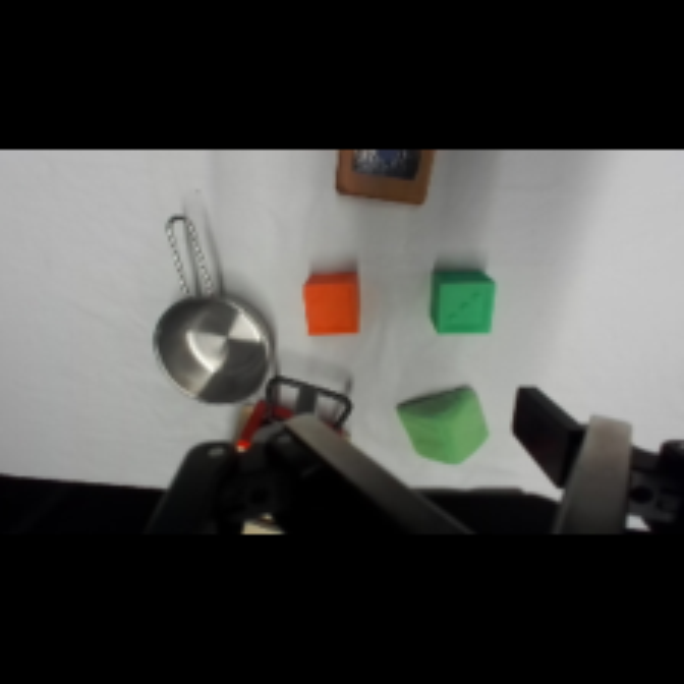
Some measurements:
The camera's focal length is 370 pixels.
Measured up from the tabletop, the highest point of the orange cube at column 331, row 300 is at 49 millimeters.
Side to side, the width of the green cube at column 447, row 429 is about 96 millimeters.
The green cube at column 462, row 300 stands 53 millimeters high.
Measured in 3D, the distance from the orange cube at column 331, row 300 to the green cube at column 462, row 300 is 135 millimeters.
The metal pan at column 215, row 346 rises 37 millimeters from the tabletop.
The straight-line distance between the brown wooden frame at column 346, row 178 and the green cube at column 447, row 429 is 304 millimeters.
